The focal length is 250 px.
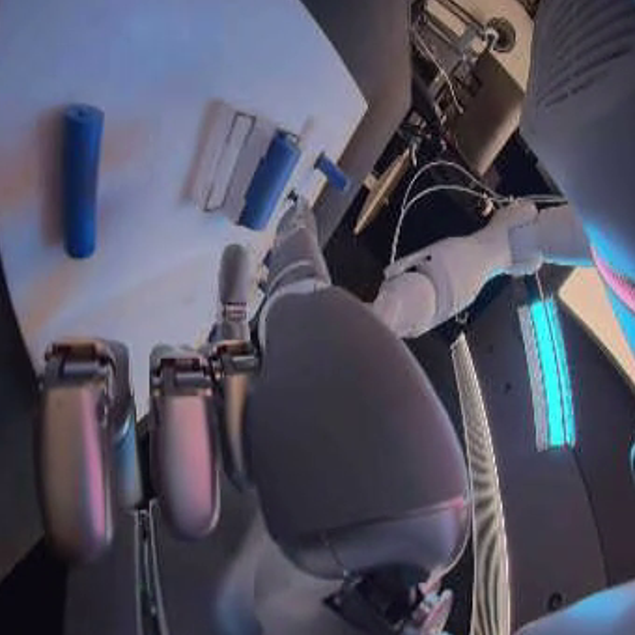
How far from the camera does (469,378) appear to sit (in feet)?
8.29

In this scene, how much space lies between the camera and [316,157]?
26.9 centimetres

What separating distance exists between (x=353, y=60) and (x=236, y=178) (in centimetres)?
17.0

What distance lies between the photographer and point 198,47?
0.259ft

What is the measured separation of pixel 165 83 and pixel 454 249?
46.7 cm

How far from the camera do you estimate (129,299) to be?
0.451ft

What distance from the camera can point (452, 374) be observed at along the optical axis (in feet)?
8.96

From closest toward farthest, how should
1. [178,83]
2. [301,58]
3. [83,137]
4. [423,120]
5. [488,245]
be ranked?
[83,137] < [178,83] < [301,58] < [488,245] < [423,120]

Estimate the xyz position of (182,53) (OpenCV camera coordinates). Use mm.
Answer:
(-54, -92, 74)

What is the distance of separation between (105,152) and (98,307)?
0.08 metres

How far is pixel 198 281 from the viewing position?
0.700ft

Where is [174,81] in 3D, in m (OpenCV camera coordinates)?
(-0.060, -0.085, 0.080)

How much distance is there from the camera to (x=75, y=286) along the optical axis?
0.09 m

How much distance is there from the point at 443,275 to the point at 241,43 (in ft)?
1.32

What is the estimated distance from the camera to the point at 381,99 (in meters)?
0.36

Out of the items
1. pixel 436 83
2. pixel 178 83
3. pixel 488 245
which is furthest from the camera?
pixel 436 83

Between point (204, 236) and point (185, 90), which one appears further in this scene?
point (204, 236)

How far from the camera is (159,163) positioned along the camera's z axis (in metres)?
0.10

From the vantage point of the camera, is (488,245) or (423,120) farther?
(423,120)

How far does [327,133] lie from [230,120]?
17.8 centimetres

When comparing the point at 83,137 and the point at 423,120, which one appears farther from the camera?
the point at 423,120

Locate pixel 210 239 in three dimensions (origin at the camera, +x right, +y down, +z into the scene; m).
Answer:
(-0.087, -0.052, 0.190)

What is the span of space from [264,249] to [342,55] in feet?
0.66
